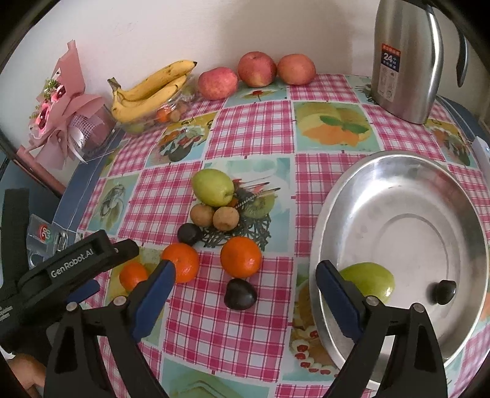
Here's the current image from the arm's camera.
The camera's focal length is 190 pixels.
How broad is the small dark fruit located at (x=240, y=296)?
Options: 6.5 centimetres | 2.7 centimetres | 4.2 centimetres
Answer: 2.7 centimetres
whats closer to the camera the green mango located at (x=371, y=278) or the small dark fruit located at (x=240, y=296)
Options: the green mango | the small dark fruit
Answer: the green mango
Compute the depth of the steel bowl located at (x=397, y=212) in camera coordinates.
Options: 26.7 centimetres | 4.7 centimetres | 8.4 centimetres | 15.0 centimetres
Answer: 15.0 centimetres
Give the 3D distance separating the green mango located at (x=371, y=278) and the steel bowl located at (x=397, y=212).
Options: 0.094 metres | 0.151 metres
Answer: 0.094 metres
